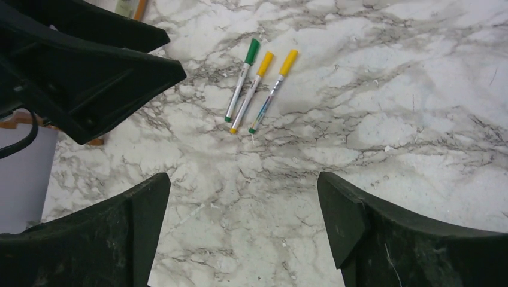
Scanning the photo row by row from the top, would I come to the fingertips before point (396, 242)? Yes.
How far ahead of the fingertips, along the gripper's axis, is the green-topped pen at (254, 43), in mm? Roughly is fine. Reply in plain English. Looks like 312 mm.
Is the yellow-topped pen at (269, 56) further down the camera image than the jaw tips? No.
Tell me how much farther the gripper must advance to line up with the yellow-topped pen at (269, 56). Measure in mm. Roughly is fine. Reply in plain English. 284 mm.
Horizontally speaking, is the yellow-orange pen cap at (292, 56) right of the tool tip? yes
